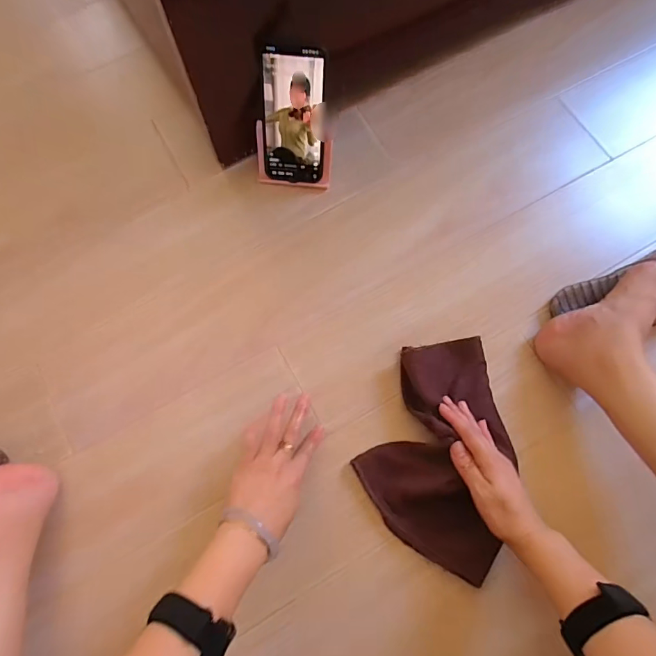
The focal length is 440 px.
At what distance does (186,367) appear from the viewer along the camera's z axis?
0.536 m

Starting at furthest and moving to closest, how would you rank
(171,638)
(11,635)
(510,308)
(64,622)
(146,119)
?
(146,119)
(510,308)
(64,622)
(11,635)
(171,638)

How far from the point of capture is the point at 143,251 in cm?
57.5

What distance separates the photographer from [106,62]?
670 millimetres

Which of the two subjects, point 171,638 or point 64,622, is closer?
point 171,638

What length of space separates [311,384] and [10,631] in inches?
14.60

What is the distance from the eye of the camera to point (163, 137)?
24.91 inches

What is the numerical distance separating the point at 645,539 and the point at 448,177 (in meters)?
0.494

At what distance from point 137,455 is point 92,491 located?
2.30 inches

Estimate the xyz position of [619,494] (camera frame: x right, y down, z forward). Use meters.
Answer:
(0.327, 0.187, 0.493)

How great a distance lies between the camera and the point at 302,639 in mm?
480

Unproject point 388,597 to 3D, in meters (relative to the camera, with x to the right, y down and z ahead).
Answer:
(0.066, 0.297, 0.485)

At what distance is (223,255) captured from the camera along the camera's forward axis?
576mm

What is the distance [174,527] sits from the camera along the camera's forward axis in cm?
49.3

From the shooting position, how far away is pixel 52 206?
1.937ft

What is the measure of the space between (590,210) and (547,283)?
0.147 metres

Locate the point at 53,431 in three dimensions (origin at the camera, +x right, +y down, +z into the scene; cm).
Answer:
(-32.1, 12.1, 51.5)

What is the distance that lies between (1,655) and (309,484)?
0.316 meters

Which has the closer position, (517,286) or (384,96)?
(517,286)

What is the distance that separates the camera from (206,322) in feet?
1.795

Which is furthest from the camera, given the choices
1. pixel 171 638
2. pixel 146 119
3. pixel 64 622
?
pixel 146 119

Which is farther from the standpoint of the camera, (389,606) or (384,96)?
(384,96)

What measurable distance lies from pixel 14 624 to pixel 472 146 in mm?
774
